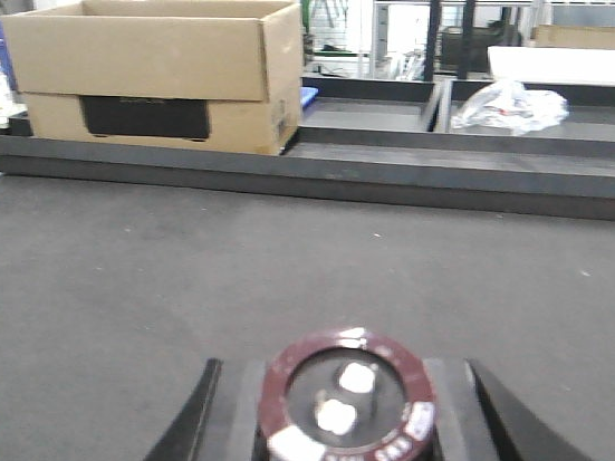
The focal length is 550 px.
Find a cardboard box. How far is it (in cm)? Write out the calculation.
Location: (154, 69)
Opposite edges: (15, 77), (300, 77)
Size in pixels = 300 - 15 = 285 px
Real size: about 51.0 cm
Depth = focal length * real size / size in pixels = 550 * 51.0 / 285 = 98.4 cm
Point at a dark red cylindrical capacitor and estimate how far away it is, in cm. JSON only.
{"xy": [345, 416], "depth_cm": 9.3}
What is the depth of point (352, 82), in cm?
177.4
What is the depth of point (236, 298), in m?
0.723
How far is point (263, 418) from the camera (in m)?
0.092
